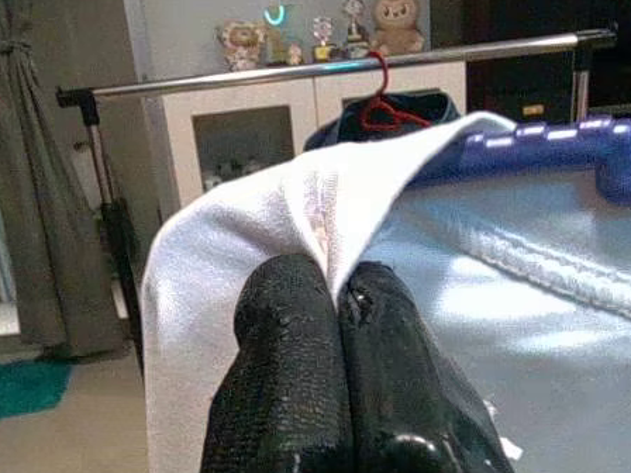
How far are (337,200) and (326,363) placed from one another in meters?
0.04

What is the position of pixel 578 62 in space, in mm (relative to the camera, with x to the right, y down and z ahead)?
(395, -261, 874)

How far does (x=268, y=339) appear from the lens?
69mm

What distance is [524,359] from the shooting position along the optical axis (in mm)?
113

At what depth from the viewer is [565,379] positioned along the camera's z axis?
11.2 centimetres

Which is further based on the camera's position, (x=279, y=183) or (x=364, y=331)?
(x=279, y=183)

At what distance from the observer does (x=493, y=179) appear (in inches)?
4.24

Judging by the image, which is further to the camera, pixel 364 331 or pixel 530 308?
pixel 530 308

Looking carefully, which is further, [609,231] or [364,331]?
[609,231]

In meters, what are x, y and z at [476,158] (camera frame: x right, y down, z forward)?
(0.029, -0.014, 0.104)

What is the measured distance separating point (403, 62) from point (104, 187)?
0.49 meters

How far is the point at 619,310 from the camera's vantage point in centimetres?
11.2

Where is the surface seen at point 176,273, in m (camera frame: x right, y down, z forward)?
(-0.027, 0.007, 0.112)

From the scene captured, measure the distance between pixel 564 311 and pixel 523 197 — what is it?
0.02 m

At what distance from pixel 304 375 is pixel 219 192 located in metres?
0.06

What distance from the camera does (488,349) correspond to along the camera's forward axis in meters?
0.11

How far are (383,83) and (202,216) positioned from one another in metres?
0.78

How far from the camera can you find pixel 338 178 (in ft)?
0.33

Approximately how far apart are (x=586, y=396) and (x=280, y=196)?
7.0 cm

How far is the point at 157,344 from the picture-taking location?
4.34 inches

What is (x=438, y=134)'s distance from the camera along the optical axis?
105 mm
